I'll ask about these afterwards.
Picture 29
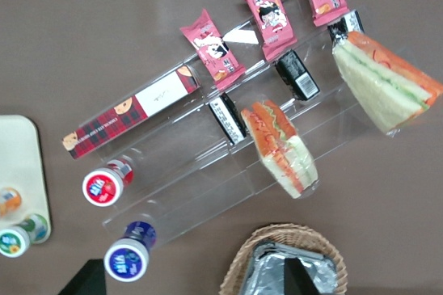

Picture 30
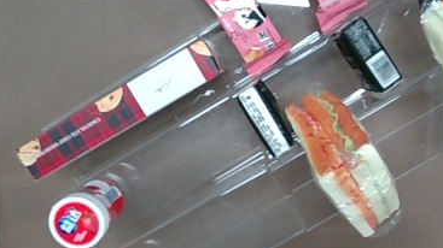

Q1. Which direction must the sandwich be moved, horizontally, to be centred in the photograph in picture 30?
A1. left

